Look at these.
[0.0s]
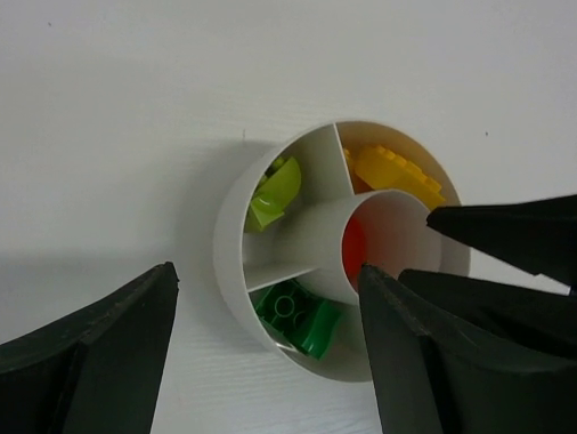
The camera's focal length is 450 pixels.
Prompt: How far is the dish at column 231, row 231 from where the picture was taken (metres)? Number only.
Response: 0.242

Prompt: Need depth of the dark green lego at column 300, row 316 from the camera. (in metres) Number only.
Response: 0.284

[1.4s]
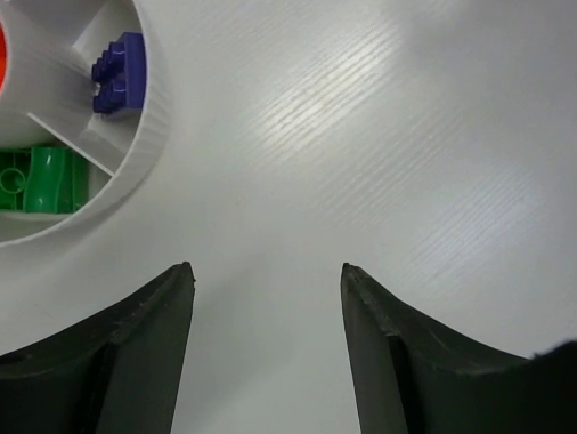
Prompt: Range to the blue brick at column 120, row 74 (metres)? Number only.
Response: 0.201

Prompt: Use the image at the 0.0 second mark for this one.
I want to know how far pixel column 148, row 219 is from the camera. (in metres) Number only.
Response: 0.299

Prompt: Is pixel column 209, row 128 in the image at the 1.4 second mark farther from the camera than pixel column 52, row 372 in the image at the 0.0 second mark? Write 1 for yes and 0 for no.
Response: 1

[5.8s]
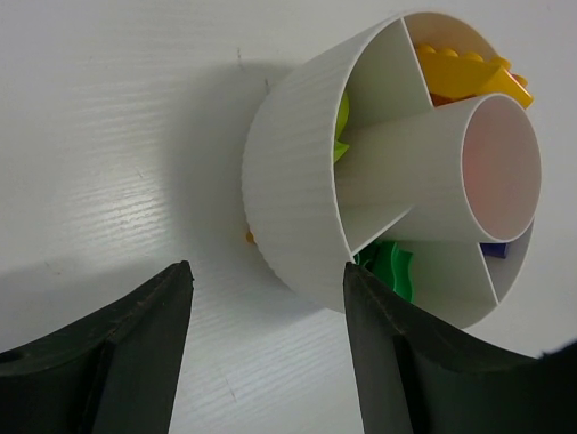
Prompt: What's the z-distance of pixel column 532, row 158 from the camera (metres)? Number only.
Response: 0.206

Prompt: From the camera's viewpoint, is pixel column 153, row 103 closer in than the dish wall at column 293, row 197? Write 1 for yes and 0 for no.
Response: 0

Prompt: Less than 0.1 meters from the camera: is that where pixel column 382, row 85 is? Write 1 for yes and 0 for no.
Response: 0

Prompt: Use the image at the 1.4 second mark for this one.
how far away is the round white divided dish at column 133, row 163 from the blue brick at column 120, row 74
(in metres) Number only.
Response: 0.040

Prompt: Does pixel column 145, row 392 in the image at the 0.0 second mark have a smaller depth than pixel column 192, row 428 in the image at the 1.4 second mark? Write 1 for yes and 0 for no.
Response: 1

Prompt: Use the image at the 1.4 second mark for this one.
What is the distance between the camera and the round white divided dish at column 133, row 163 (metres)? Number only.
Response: 0.202

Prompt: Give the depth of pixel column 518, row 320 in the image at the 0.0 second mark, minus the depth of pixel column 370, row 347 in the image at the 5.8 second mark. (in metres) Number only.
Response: 0.063

